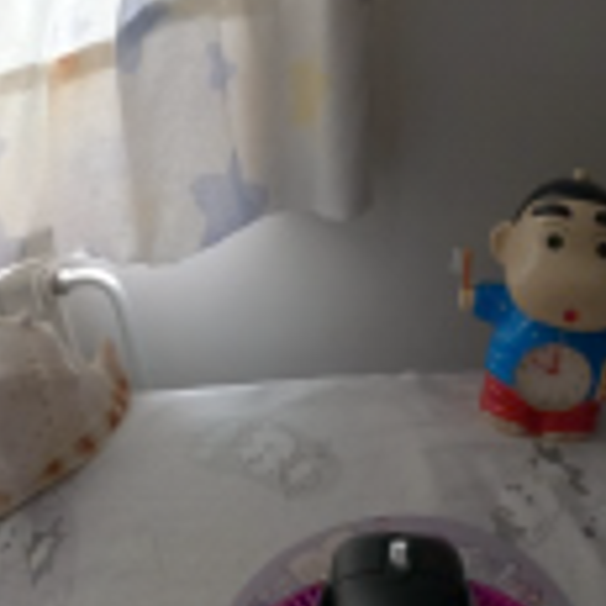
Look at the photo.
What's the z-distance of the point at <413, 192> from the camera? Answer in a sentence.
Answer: The z-distance from the camera to the point at <413, 192> is 24.0 inches.
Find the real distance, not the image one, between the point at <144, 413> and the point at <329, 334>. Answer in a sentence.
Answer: The estimated distance from the point at <329, 334> to the point at <144, 413> is 13.2 inches.
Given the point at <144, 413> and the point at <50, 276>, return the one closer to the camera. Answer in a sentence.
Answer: Out of the point at <144, 413> and the point at <50, 276>, closest to the camera is the point at <144, 413>.
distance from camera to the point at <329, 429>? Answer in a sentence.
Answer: From where the picture was taken, the point at <329, 429> is about 15.4 inches away.
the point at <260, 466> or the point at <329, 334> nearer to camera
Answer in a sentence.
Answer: Between the point at <329, 334> and the point at <260, 466>, the nearer to the camera turns out to be the point at <260, 466>.
